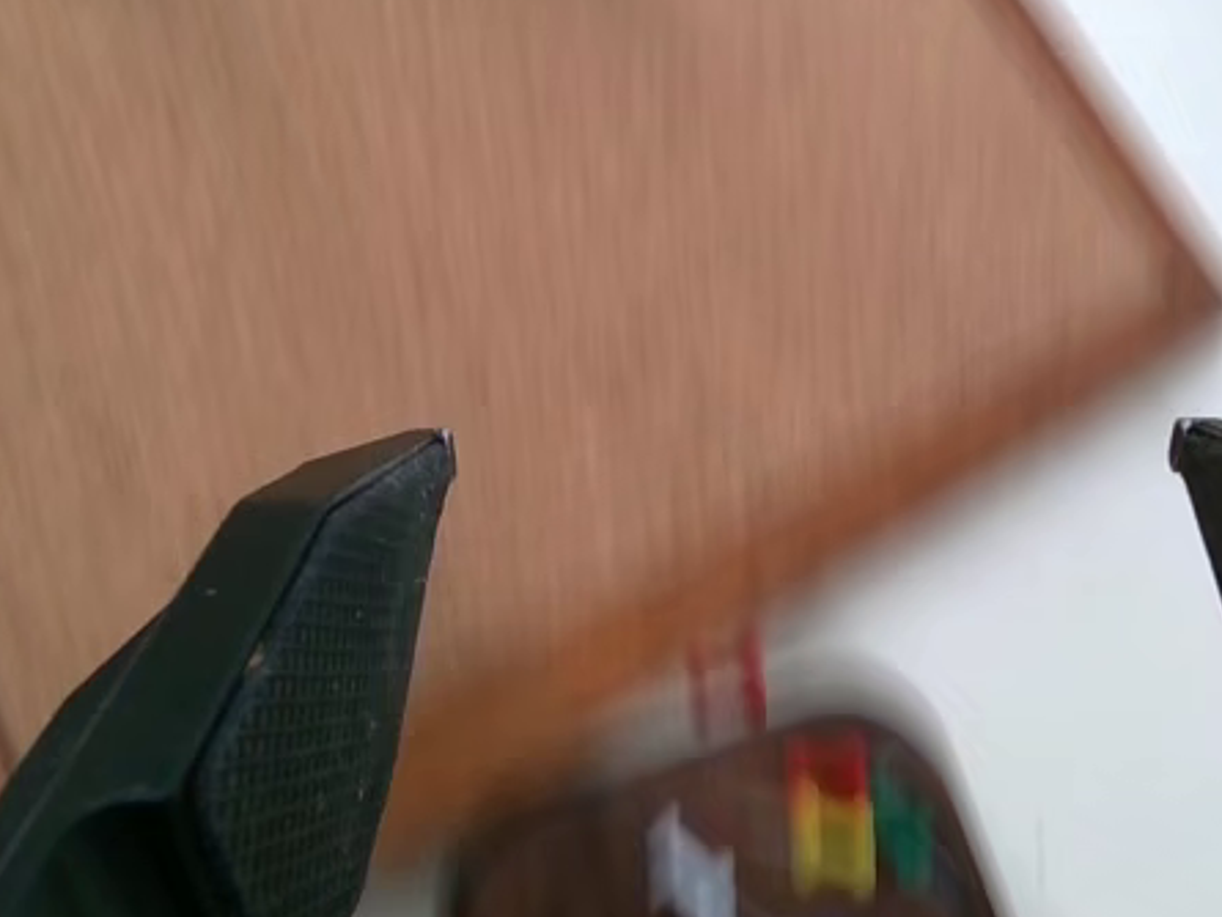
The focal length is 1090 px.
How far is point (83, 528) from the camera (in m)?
0.143
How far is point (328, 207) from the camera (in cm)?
17.7
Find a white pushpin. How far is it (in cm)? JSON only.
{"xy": [687, 877], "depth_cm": 15.9}
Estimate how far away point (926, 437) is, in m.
0.214
